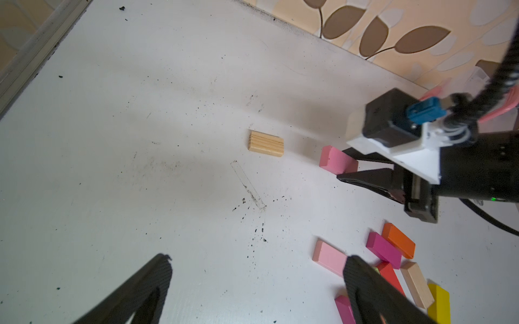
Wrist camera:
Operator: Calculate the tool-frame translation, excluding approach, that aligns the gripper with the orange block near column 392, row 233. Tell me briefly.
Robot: It's 24.1 centimeters right and 16.8 centimeters down.
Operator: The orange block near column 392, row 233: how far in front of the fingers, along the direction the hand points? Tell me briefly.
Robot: About 17.4 centimeters along the axis.
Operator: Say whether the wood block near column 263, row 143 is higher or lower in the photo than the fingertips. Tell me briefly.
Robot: In the photo, the wood block near column 263, row 143 appears higher than the fingertips.
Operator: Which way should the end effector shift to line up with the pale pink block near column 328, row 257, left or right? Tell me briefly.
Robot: right
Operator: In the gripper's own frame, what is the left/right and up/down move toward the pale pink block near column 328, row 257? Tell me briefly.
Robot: Move 10.7 centimeters right and 15.7 centimeters down.
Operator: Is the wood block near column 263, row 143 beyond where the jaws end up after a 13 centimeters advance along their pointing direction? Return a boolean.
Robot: True
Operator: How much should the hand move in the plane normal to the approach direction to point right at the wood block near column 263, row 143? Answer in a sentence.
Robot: It's 0.9 centimeters right and 2.4 centimeters down in the gripper's frame.
